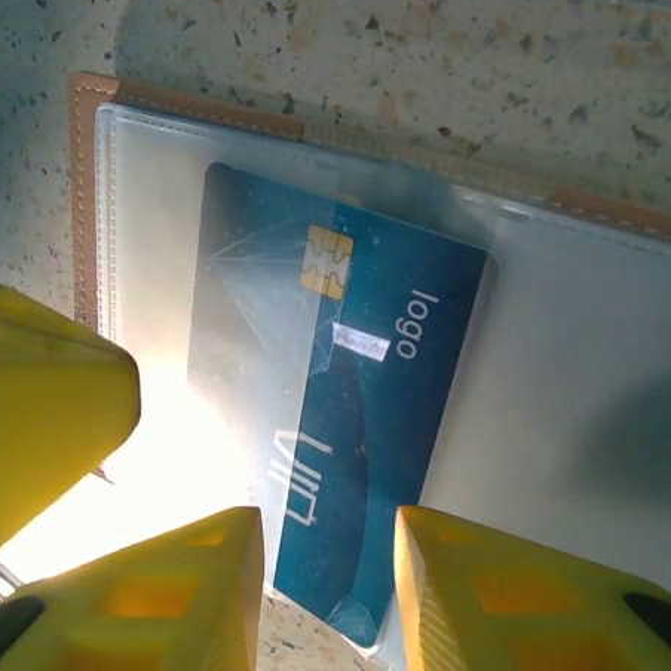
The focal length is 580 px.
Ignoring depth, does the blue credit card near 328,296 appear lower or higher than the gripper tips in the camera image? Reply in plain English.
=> The blue credit card near 328,296 is higher in the camera image.
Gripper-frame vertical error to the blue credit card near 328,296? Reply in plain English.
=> The blue credit card near 328,296 is 1.2 inches up.
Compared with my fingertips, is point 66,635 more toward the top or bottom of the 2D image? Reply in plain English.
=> Point 66,635 is nearer the bottom of the 2D image than the fingertips.
